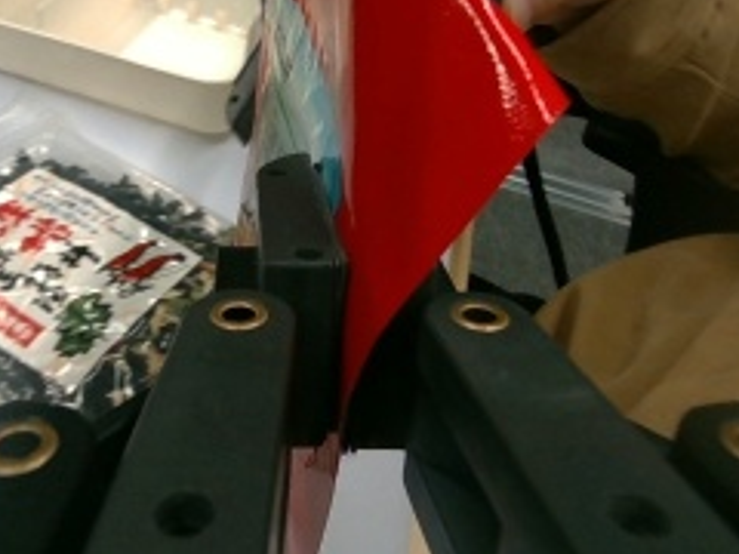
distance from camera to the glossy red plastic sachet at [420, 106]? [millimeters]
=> 80
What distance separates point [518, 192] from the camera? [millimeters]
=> 1494
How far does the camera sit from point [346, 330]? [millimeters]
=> 91
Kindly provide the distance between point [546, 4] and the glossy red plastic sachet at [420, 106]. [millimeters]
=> 256
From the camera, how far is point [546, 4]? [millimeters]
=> 304
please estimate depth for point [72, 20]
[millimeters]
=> 423
